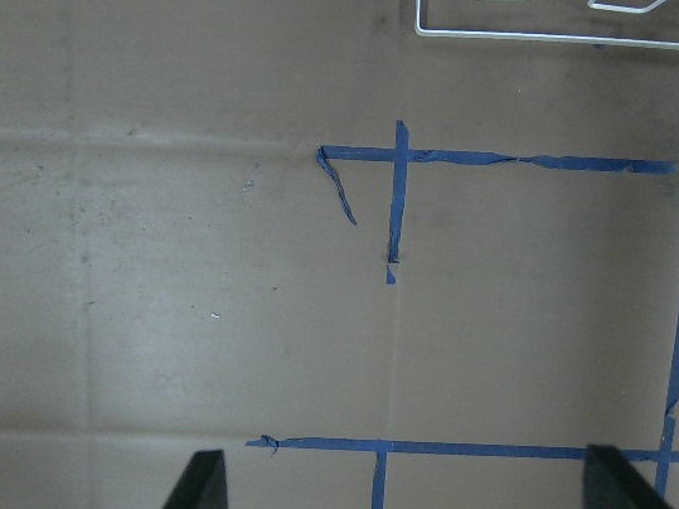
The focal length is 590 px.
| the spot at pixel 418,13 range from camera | 17 inches. |
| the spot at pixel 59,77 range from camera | 18 inches. |
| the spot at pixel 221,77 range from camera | 18 inches. |
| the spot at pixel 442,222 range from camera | 18 inches. |
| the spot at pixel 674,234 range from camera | 18 inches. |
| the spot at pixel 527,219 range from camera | 18 inches. |
